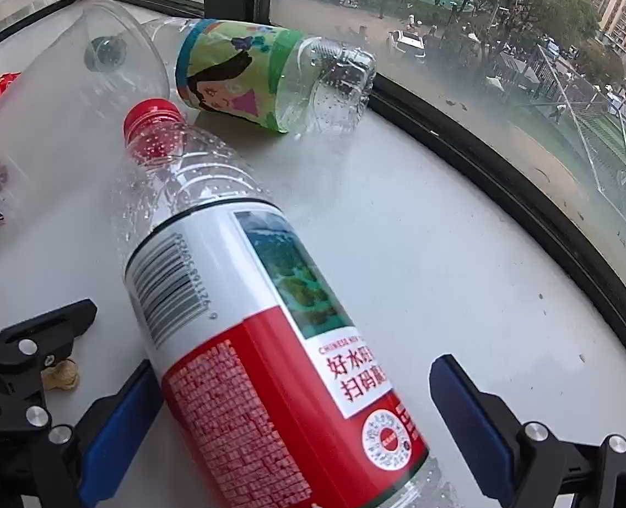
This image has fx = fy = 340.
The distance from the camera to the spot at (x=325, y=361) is 8.0cm.
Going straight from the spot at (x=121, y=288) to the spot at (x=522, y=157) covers 26.7cm.
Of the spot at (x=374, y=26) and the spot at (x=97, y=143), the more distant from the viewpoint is the spot at (x=374, y=26).
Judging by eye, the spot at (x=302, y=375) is 7.7cm from the camera.
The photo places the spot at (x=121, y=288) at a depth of 14.8cm.
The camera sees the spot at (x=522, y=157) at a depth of 20.2cm.
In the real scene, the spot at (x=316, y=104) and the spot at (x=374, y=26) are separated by 11.0cm, point to point.
